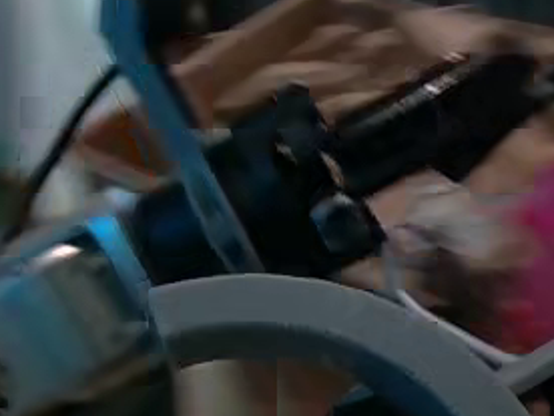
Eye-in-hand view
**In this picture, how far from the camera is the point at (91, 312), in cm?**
approximately 28.7cm

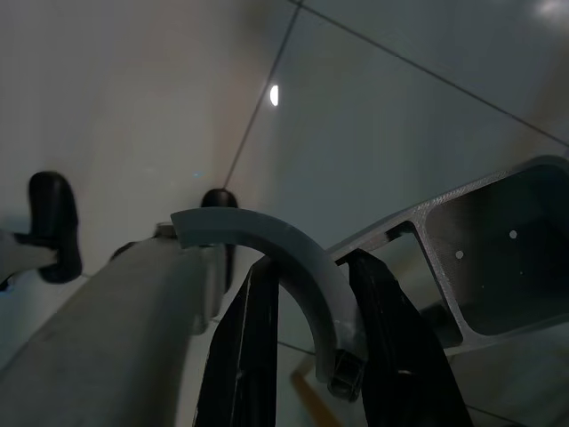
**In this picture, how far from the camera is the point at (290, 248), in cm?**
approximately 8.7cm

